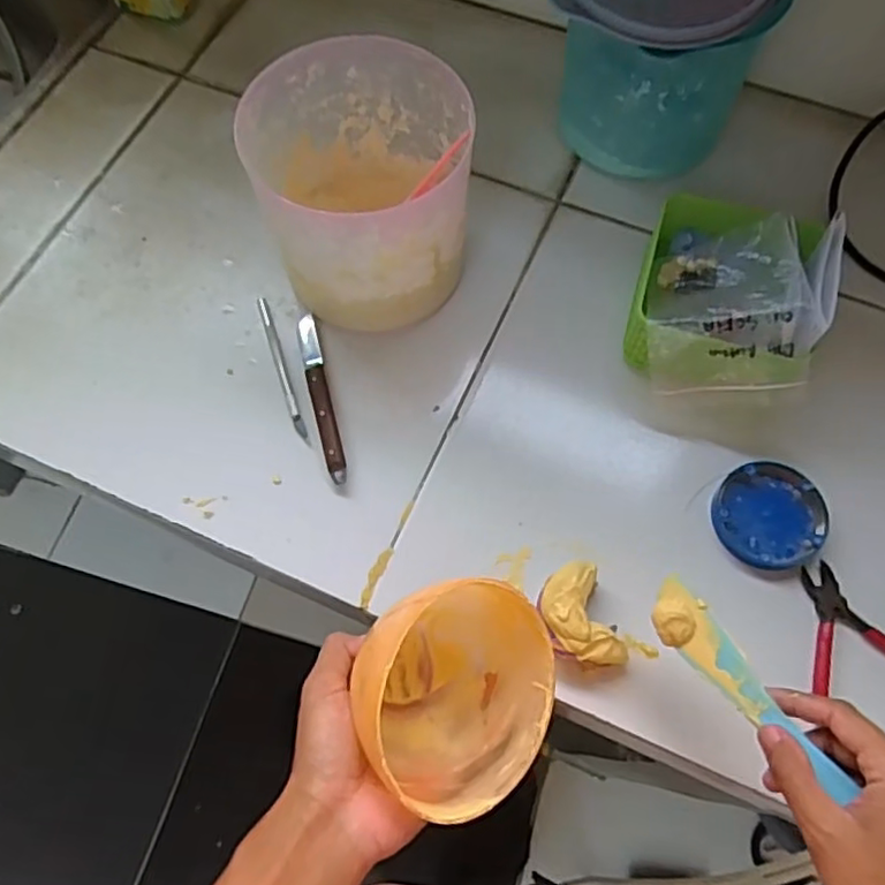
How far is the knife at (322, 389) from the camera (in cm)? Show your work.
Edges: (303, 315), (339, 485)
True span across the line of sight ≈ 13.8 cm
Apparent span = √((339 − 303)² + (485 − 315)²) = 174 px
Focal length ≈ 720 px
Distance = focal length × true span / apparent span = 720 × 13.8 / 174 = 57.1 cm
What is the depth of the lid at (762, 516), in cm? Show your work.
Edges: (710, 516), (828, 516)
True span across the line of sight ≈ 8.7 cm
Apparent span = 828 − 710 = 118 px
Distance = focal length × true span / apparent span = 720 × 8.7 / 118 = 53.1 cm
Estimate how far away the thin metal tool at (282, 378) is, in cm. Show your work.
Edges: (260, 296), (306, 443)
True span across the line of sight ≈ 12.5 cm
Apparent span = √((306 − 260)² + (443 − 296)²) = 154 px
Distance = focal length × true span / apparent span = 720 × 12.5 / 154 = 58.4 cm
